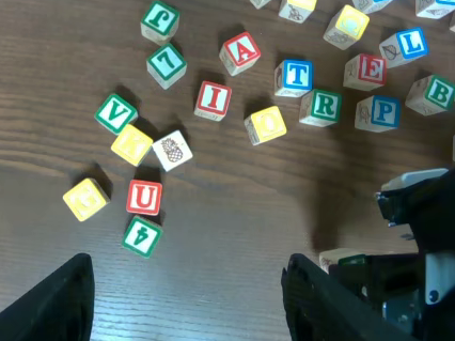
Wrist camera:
Say whether the arm needs to shift left or right to align with the yellow-faced cube at (84, 198).
left
Give the along-axis distance from the fingertip plane to the K-sided block at (365, 68).
0.289 m
how far forward along the gripper's axis is the yellow block at (132, 143) relative to the finger tips
0.231 m
How far forward, along the gripper's axis, is the yellow-faced cube at (84, 198) from the tips of the jaws?
0.201 m
